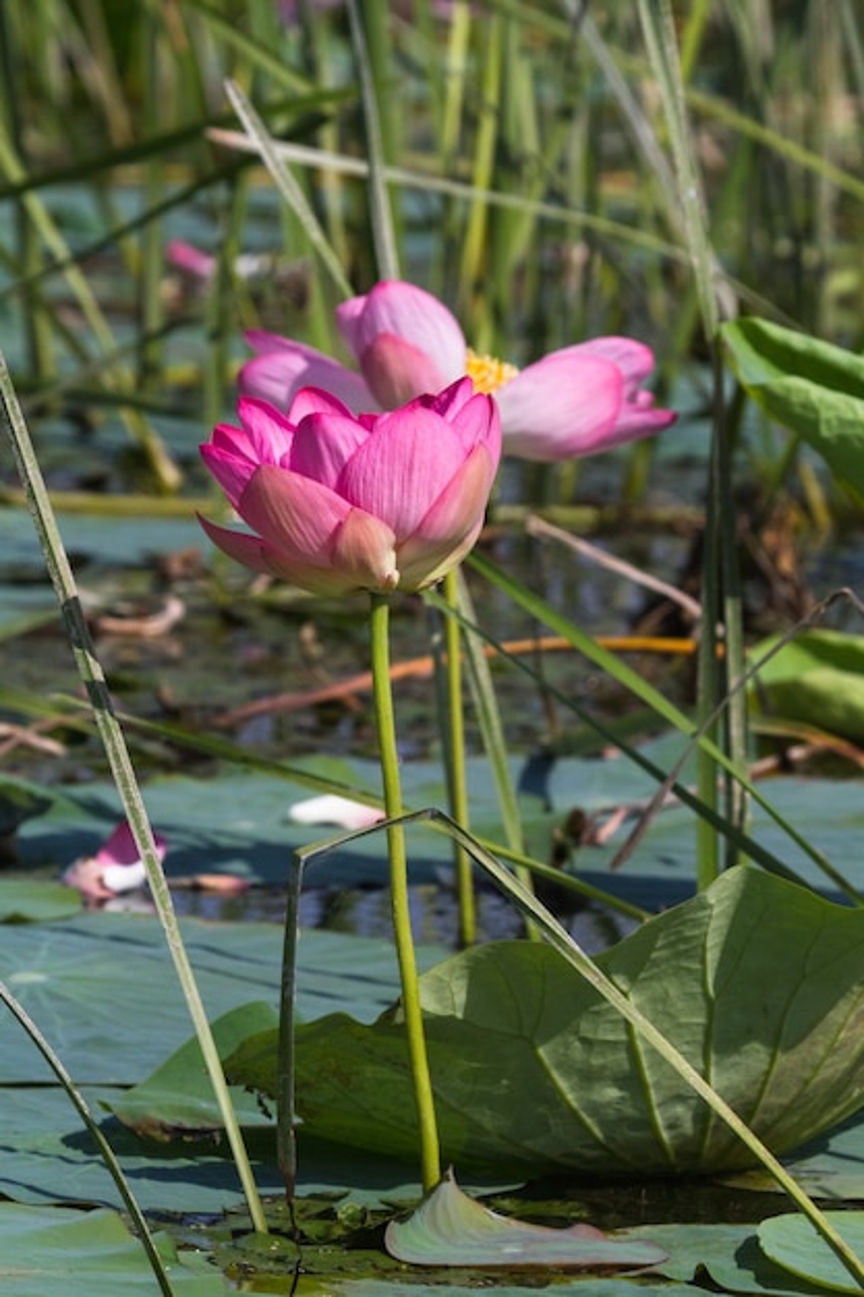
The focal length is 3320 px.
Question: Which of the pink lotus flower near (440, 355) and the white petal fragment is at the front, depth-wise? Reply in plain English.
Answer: Closer: the pink lotus flower

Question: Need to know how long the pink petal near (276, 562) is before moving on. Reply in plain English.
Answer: It's 0.09 m long.

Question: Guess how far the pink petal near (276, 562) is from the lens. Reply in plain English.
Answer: The camera is 1.72 m from the pink petal near (276, 562).

